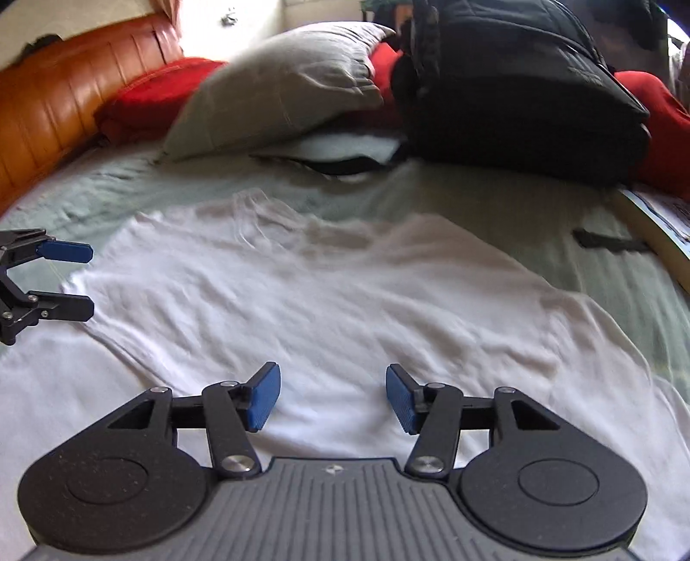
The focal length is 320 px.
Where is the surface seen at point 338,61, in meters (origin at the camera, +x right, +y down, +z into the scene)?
(0.009, -0.391, 0.430)

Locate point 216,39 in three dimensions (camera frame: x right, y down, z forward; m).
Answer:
(-0.704, -1.550, 1.377)

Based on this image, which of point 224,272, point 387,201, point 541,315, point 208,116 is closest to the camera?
point 541,315

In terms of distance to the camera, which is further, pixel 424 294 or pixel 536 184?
pixel 536 184

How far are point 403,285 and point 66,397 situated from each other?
0.26 meters

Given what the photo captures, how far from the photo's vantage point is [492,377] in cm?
14.9

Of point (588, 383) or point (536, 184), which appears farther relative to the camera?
point (536, 184)

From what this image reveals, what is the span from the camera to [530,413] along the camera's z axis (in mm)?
75

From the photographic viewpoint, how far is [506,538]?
3.5cm

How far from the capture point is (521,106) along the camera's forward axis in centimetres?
24.5

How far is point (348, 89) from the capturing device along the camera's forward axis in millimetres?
395

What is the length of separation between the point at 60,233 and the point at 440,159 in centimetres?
58.8

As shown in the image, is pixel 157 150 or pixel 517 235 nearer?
pixel 517 235

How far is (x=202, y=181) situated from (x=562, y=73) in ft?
1.57

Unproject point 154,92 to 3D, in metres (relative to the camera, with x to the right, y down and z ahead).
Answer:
(-0.531, -0.607, 0.701)

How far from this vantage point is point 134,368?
0.18m

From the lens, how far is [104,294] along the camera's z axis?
23.5 cm

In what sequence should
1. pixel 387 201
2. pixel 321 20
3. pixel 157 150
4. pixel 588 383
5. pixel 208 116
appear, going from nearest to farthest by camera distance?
pixel 588 383, pixel 387 201, pixel 208 116, pixel 157 150, pixel 321 20

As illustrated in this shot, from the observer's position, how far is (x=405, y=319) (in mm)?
186

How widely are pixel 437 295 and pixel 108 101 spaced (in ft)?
3.84

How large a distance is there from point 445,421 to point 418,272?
0.501ft

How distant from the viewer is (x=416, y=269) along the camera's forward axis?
0.22 meters

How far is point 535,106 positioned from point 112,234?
20.38 inches
